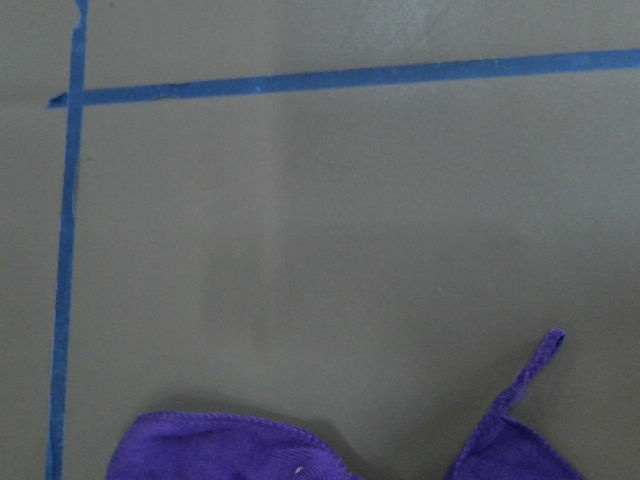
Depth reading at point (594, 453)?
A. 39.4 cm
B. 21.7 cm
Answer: B. 21.7 cm
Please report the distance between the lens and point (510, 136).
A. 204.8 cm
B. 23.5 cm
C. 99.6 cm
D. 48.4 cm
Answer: B. 23.5 cm
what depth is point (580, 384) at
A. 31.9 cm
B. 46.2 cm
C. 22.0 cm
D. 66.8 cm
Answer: C. 22.0 cm
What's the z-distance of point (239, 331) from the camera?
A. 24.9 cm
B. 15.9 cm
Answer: A. 24.9 cm
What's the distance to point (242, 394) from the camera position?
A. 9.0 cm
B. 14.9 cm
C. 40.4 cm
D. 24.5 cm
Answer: D. 24.5 cm
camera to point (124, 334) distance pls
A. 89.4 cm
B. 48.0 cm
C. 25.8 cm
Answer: C. 25.8 cm
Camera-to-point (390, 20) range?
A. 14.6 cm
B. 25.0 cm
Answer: B. 25.0 cm
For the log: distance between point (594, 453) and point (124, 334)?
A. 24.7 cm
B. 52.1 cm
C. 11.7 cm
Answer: A. 24.7 cm
